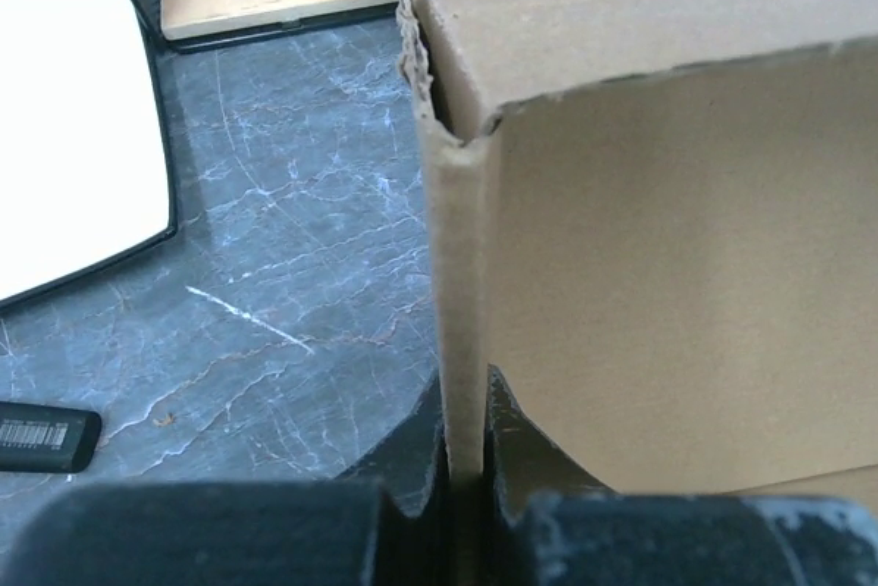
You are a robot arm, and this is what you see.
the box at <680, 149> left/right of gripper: right
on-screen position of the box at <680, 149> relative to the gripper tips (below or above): above
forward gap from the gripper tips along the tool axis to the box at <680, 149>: 1.5 in
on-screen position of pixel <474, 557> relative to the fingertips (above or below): below
